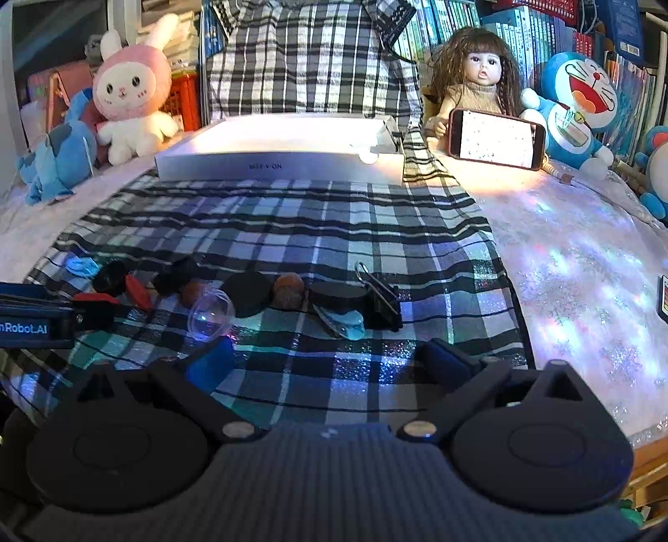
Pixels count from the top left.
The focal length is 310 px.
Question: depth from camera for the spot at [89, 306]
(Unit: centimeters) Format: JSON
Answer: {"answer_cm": 15.5}

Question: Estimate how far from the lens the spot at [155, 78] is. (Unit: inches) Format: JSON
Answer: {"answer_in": 16.7}

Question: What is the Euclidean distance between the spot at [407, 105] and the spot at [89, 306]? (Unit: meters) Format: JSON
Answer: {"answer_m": 0.547}

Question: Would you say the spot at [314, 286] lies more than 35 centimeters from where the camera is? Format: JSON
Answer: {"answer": false}

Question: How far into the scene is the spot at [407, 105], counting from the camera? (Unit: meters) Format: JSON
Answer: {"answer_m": 0.495}

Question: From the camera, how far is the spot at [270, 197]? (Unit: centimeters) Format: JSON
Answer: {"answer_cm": 29.7}

